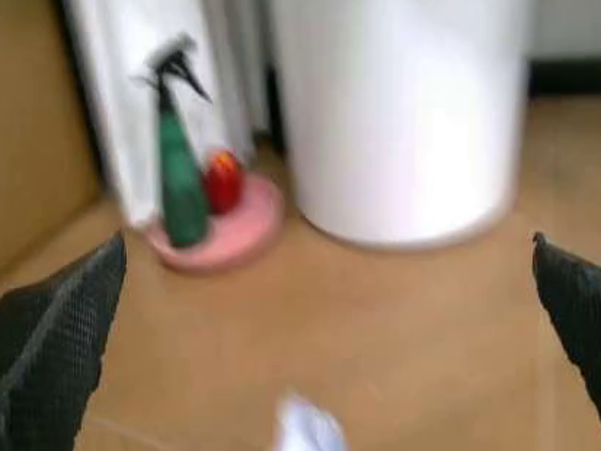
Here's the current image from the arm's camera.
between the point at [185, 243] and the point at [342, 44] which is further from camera the point at [185, 243]
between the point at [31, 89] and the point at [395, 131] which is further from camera the point at [31, 89]
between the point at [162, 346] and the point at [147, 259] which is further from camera the point at [147, 259]
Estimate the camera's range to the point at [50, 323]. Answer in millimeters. 75 millimeters
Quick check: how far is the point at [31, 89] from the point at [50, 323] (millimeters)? 853 millimeters
